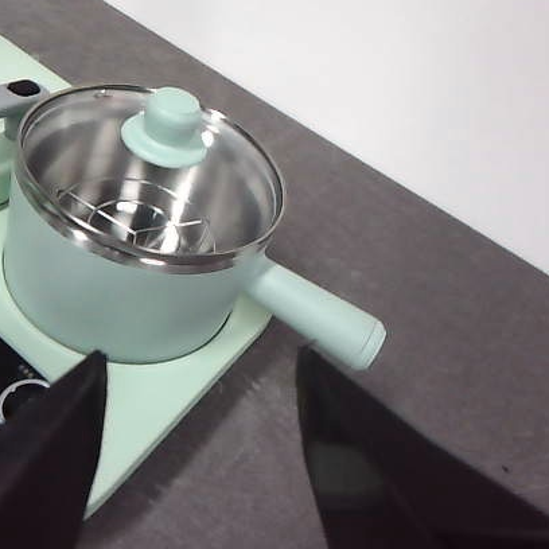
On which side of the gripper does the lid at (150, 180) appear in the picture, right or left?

left

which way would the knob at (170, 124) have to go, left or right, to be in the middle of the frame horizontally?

right

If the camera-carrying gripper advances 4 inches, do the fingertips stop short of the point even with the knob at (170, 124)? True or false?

true

